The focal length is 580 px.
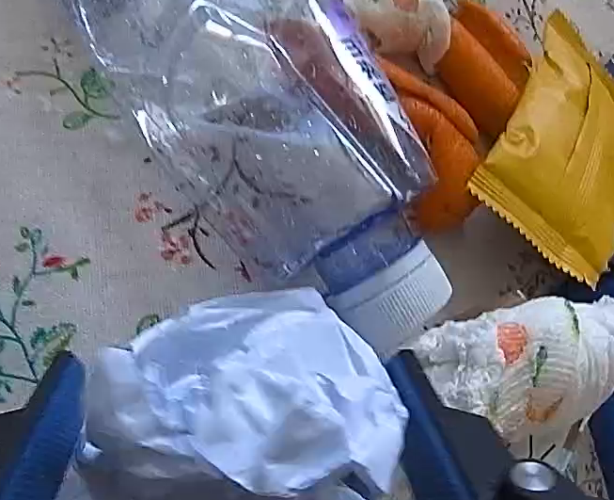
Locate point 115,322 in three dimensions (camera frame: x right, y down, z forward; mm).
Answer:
(-50, 19, 147)

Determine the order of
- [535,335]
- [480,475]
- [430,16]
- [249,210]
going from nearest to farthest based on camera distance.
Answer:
[480,475] < [535,335] < [249,210] < [430,16]

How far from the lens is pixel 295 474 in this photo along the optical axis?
8.8cm

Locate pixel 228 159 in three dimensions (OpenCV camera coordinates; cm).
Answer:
(-2.1, -2.4, 15.4)

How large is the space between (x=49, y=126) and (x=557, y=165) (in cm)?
16.8

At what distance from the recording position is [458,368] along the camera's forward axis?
0.134 m

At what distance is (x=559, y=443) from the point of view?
150mm

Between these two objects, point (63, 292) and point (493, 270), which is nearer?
point (63, 292)

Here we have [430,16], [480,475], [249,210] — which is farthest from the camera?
[430,16]

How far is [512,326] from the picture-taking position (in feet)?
0.453

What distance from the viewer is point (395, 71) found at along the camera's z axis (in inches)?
7.28

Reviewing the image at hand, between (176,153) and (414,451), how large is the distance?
101 millimetres

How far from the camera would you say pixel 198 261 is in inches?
6.40

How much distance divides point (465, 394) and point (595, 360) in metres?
0.040

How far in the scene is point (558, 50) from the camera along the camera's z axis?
0.758ft

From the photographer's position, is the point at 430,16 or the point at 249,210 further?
the point at 430,16

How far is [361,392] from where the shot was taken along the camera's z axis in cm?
10.1

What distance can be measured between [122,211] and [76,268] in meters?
0.021

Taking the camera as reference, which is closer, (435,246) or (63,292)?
(63,292)

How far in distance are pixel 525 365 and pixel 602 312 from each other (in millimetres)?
38

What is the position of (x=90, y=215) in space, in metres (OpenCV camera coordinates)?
(-0.059, -0.009, 0.152)

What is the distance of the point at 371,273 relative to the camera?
14.6cm

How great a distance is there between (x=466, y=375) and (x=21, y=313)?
0.112 metres
